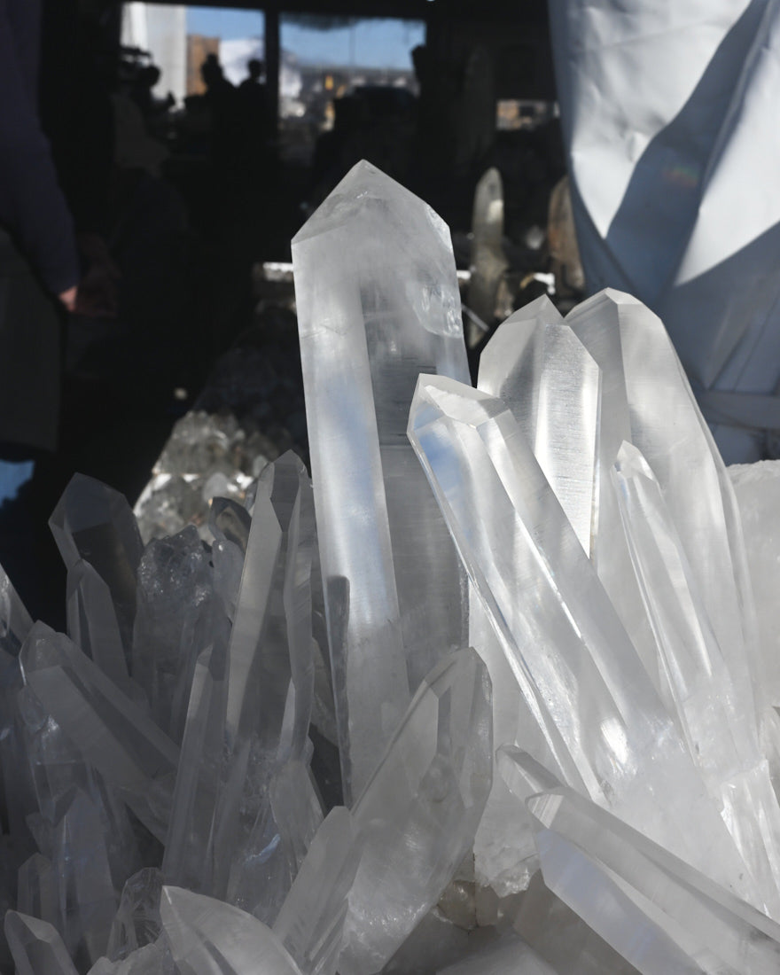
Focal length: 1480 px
Let me know the depth of the clear crystal shard @ 370,455. Measure in centimeters.
In camera coordinates, the clear crystal shard @ 370,455 has a depth of 72.2 centimetres.
Not the pixel distance, the real one: how far is pixel 631,763 from the clear crystal shard @ 370,455? Measure in centimeters.
The segment joining pixel 631,763 and the clear crystal shard @ 370,455 has a length of 19.2 centimetres.
Under 50 centimetres from the camera, pixel 636,711?
No.
From the camera's point of view, is pixel 446,691 more than 130 centimetres away?
No.
What depth would a depth sensor at the camera report for pixel 631,763? Measure in centimeters.
The depth of pixel 631,763 is 69.0 centimetres.
